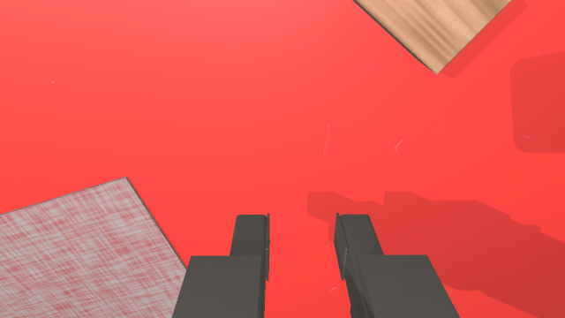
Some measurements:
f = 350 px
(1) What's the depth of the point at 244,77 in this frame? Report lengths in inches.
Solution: The camera is 6.2 in from the point at 244,77.
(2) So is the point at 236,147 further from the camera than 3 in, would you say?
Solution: Yes
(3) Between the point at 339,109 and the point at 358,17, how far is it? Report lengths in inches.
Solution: Close to 1.6 in.
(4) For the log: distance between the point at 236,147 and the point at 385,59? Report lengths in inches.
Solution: Roughly 3.2 in in a straight line.
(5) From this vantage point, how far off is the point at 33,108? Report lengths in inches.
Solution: Maybe 6.4 in.
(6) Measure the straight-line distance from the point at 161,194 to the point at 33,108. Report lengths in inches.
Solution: It's about 2.8 in.
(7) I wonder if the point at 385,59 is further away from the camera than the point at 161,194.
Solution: No
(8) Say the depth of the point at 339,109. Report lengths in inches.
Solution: I'd say 6.6 in.
